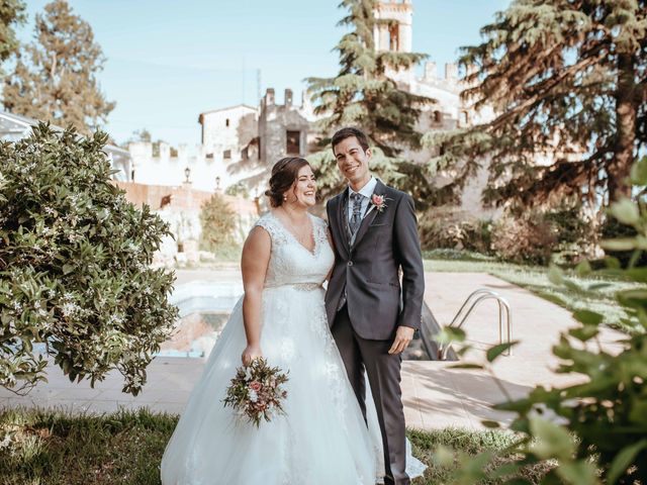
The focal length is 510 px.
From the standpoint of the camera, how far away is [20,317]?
2461 millimetres

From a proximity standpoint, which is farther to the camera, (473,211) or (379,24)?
(473,211)

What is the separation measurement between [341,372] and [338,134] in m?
1.42

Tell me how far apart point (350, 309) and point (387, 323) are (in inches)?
9.0

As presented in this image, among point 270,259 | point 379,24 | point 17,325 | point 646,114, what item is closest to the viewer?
point 17,325

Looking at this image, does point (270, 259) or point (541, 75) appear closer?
point (270, 259)

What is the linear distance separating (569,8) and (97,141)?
58.4 feet

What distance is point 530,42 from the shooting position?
1647 cm

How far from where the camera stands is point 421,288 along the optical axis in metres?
2.92

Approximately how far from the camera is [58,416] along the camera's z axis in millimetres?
3859

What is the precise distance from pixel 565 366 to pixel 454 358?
19.0ft

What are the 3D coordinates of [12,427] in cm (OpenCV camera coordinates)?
(-222, 132, 367)

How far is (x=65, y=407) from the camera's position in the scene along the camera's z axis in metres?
4.25

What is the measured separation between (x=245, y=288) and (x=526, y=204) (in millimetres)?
16941

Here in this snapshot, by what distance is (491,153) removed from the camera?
65.7 feet

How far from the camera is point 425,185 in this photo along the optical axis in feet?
74.3

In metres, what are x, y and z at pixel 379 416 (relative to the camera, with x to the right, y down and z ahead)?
(0.32, 1.00, 2.94)

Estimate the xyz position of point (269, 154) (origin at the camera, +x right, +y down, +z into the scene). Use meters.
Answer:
(-3.73, -6.10, 35.50)

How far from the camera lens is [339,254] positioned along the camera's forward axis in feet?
10.3

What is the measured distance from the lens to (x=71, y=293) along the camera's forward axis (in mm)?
2613

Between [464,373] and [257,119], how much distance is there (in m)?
35.5

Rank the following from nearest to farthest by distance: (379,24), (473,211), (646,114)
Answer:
(646,114) → (379,24) → (473,211)

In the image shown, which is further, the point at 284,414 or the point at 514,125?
the point at 514,125
